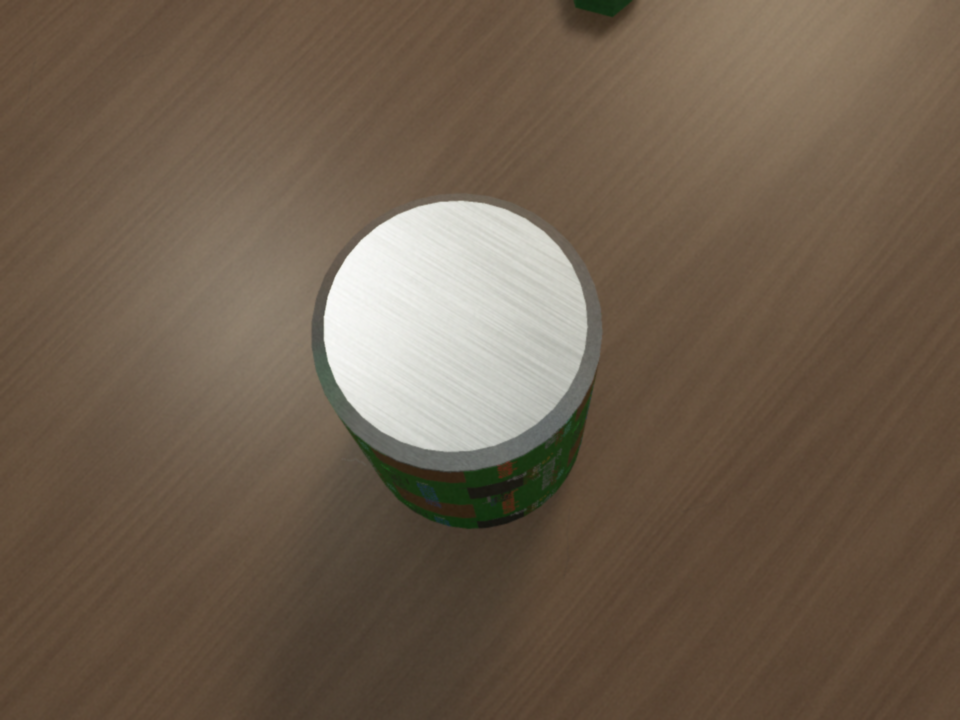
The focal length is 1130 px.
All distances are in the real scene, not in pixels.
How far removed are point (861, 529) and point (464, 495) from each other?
0.146m

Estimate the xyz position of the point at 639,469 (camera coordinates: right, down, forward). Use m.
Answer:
(0.054, 0.037, 0.383)

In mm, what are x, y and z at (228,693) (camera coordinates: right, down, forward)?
(-81, 108, 367)

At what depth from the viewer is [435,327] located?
0.284 meters

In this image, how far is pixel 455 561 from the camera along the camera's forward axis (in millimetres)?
376

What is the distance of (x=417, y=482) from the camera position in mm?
303

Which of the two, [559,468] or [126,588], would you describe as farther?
[126,588]

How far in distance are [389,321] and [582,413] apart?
58mm

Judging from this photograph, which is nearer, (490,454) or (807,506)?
(490,454)

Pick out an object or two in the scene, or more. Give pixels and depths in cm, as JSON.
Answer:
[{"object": "can", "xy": [461, 355], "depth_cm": 28.1}]

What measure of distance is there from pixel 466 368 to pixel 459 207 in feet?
0.142

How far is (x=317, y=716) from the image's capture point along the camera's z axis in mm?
364

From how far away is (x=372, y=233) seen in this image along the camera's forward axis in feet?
0.956

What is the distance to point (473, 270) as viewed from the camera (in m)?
0.288

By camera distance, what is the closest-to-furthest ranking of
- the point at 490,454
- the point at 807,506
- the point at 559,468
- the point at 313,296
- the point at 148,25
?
the point at 490,454 < the point at 559,468 < the point at 807,506 < the point at 313,296 < the point at 148,25

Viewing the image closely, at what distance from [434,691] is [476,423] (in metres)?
0.128

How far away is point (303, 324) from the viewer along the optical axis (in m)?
0.402

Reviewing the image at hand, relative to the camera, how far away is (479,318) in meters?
0.284
